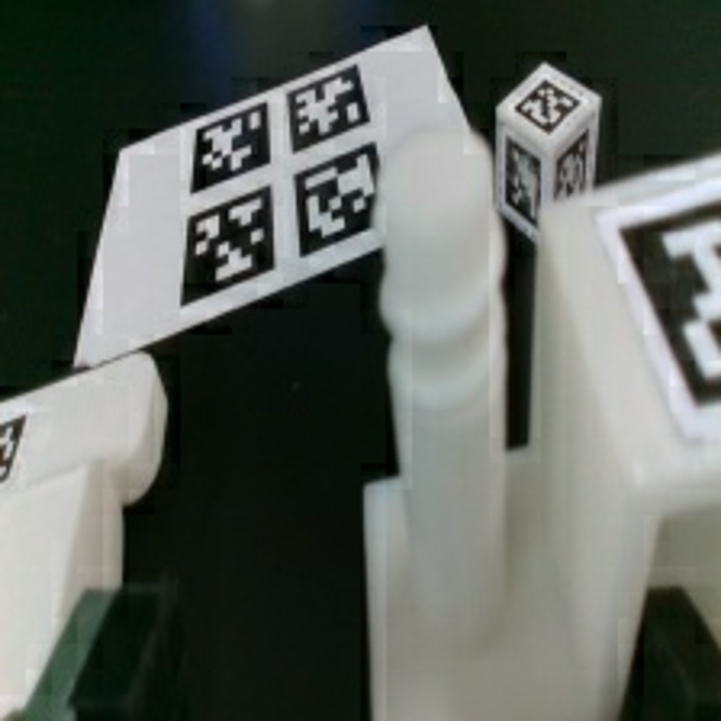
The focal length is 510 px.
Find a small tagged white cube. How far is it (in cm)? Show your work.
Pixel: (545, 130)
Endpoints: (497, 149), (593, 157)
Size in the image = √((593 − 497)² + (157 − 149)²) = 96 px
Real size ≈ 4.0 cm
Distance from the camera = focal length × real size ÷ size in the image = 510 × 4.0 ÷ 96 = 21.2 cm
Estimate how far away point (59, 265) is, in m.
0.289
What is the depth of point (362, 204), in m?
0.265
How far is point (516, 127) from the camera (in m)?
0.218
